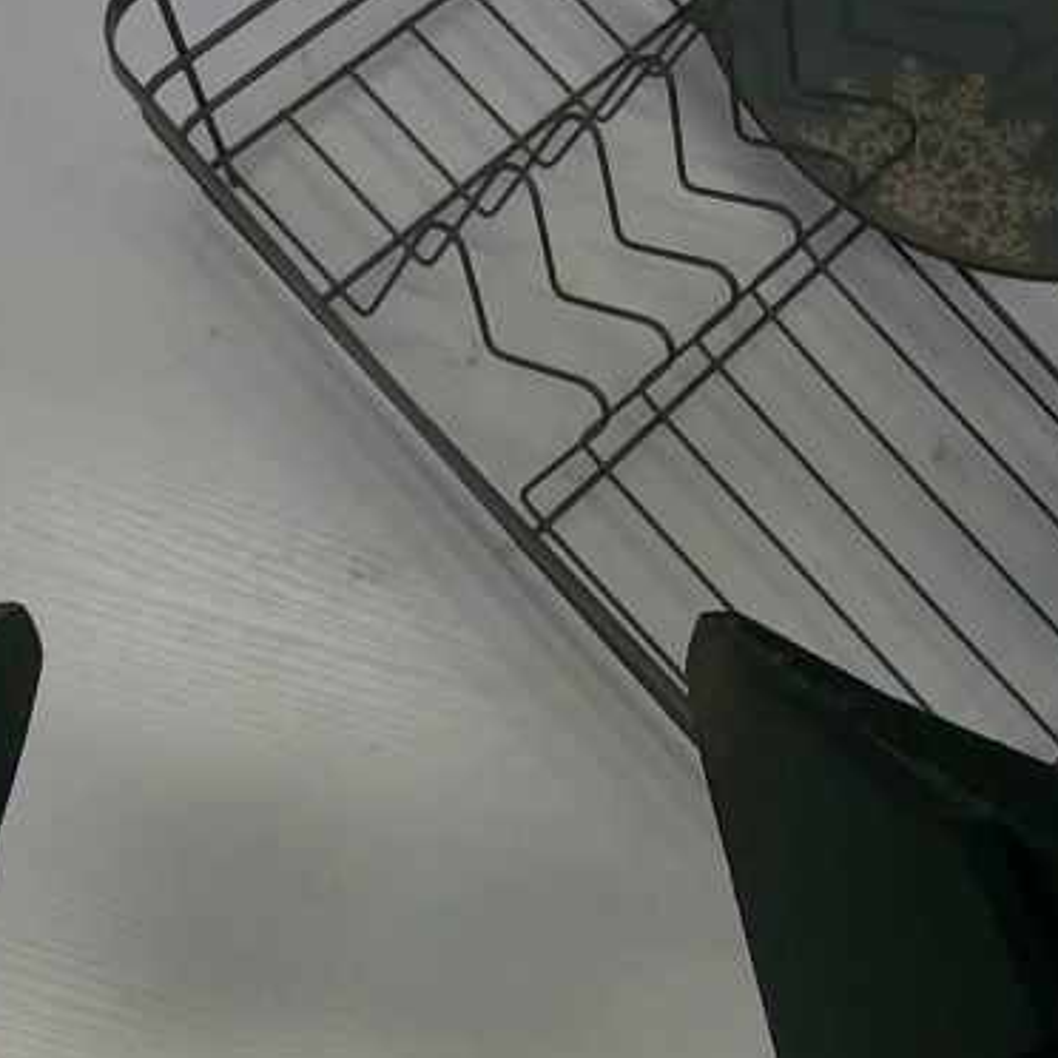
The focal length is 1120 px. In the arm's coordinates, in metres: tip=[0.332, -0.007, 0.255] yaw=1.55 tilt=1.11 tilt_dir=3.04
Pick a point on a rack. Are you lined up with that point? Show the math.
Rack: pixel (1030, 504)
Where the gripper would land, going straight down: (268, 703)
Error right in the picture: about 0.290 m
Error up in the picture: about 0.079 m
Picture right, in the arm's axes = (cos(yaw), sin(yaw)) = (cos(1.55), sin(1.55)) = (0.021, 1.000)
Picture up, in the arm's axes = (-sin(yaw), cos(yaw)) = (-1.000, 0.021)
Move = error right * picture right + error up * picture up = 0.290 * (0.021, 1.000) + 0.079 * (-1.000, 0.021) = (-0.073, 0.292) m
New position = tip + move = (0.332, -0.007) + (-0.073, 0.292) = (0.259, 0.285) m
Distance to move = sqrt((-0.073)^2 + 0.292^2) = 0.301 m
Lined up (within 0.02 m)? 0.301 >= 0.02, so no
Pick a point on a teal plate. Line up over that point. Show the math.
Teal plate: pixel (1025, 27)
Where the gripper would land, going straight down: (268, 703)
Error right in the picture: about 0.204 m
Error up in the picture: about 0.189 m
Picture right, in the arm's axes = (cos(yaw), sin(yaw)) = (cos(1.55), sin(1.55)) = (0.021, 1.000)
Picture up, in the arm's axes = (-sin(yaw), cos(yaw)) = (-1.000, 0.021)
Move = error right * picture right + error up * picture up = 0.204 * (0.021, 1.000) + 0.189 * (-1.000, 0.021) = (-0.185, 0.208) m
New position = tip + move = (0.332, -0.007) + (-0.185, 0.208) = (0.147, 0.201) m
Distance to move = sqrt((-0.185)^2 + 0.208^2) = 0.278 m
Lined up to begin with (within 0.02 m)? 0.278 >= 0.02, so no
